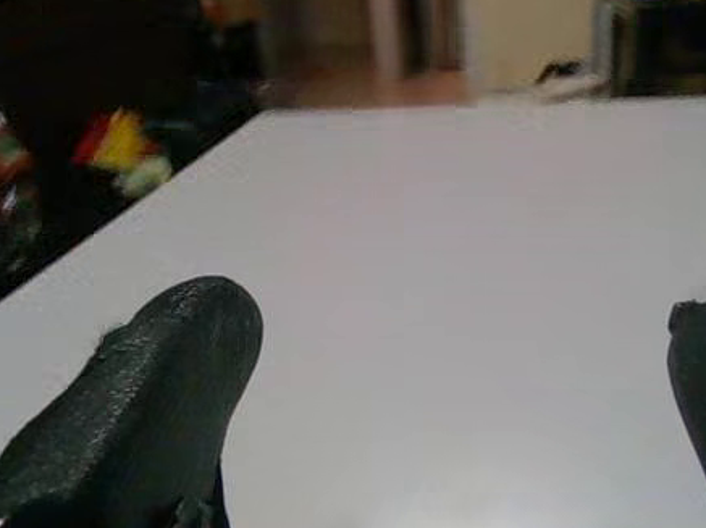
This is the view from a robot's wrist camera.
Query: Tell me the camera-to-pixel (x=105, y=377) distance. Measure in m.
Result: 0.072
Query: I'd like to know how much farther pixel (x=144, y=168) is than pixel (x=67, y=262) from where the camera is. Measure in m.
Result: 0.895
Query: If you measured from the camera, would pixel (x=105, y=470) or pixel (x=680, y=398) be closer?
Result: pixel (x=105, y=470)
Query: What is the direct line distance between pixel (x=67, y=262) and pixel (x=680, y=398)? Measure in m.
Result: 0.436
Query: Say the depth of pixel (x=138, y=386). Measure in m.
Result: 0.070
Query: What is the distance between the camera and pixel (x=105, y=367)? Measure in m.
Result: 0.073
